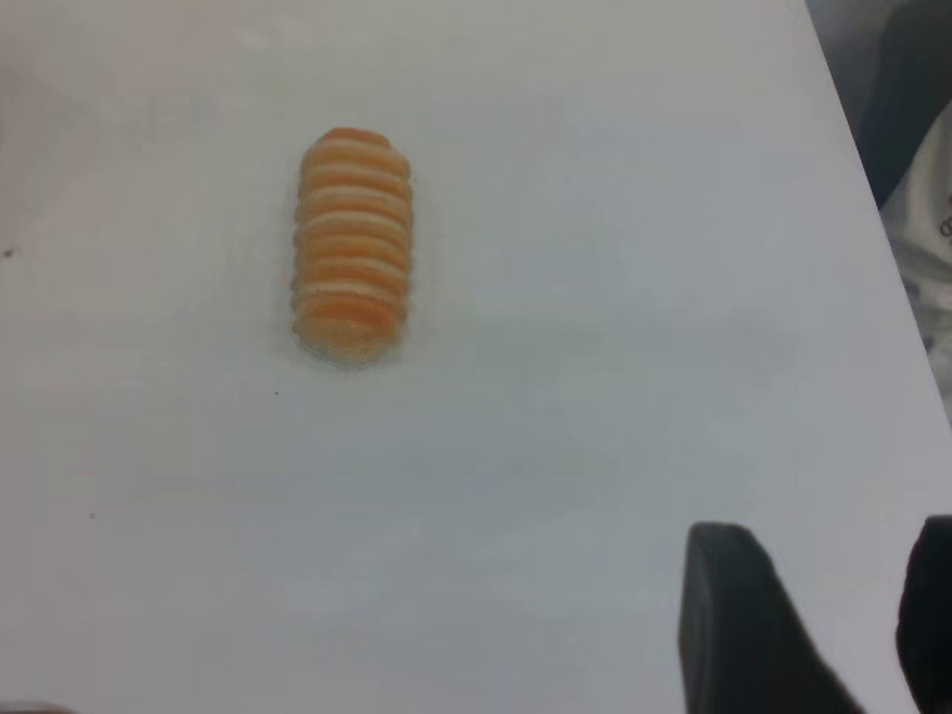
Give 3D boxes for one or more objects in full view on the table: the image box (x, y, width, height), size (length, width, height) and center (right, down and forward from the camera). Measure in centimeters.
orange ridged bread roll: [292, 128, 120, 235]; [13.8, 6.1, 4.3]; [-6.7, -6.1, 50.0] cm

